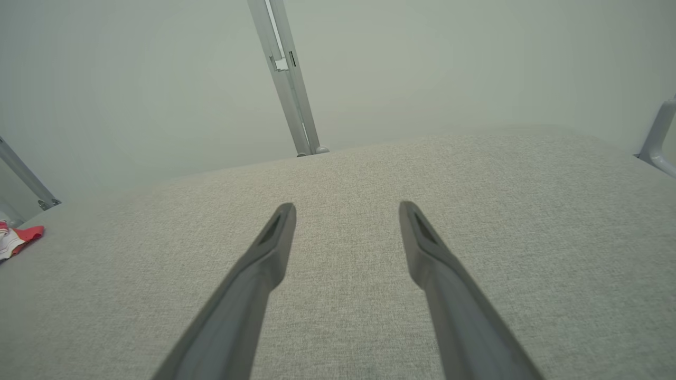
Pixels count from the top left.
**Question:** The surface at [169, 19] is how far from the camera? Use a full sentence.
**Answer:** Seen from the camera, the surface at [169, 19] lies at a depth of 22.5 inches.

**Question:** Do you think the surface at [155, 169] or the surface at [305, 200] is closer to the camera? Use a full sentence.
**Answer:** Depth-wise, of the surface at [155, 169] and the surface at [305, 200], the nearer is the surface at [305, 200].

**Question:** Depth of the surface at [234, 41] from the viewer? Use a full sentence.
**Answer:** The surface at [234, 41] has a depth from the camera of 23.5 inches.

**Question:** How far away does the surface at [180, 255] sit from the point where this was shot? Use a full sentence.
**Answer:** From where the picture was taken, the surface at [180, 255] is about 11.2 inches away.

**Question:** In three-dimensional space, how far apart are the surface at [595, 83] and the surface at [373, 228]? Use a full sentence.
**Answer:** The actual distance between the surface at [595, 83] and the surface at [373, 228] is close to 27.6 inches.

**Question:** How far does the camera sit from the surface at [373, 228]? Use a full sentence.
**Answer:** The camera is separated from the surface at [373, 228] by 10.3 inches.

**Question:** How far does the camera sit from the surface at [595, 83]? Use a full sentence.
**Answer:** The surface at [595, 83] sits 22.5 inches from the camera.

**Question:** What's the 3D distance the surface at [169, 19] to the surface at [155, 169]? Use a full sentence.
**Answer:** The surface at [155, 169] lies at a distance from the surface at [169, 19] of about 17.6 inches.

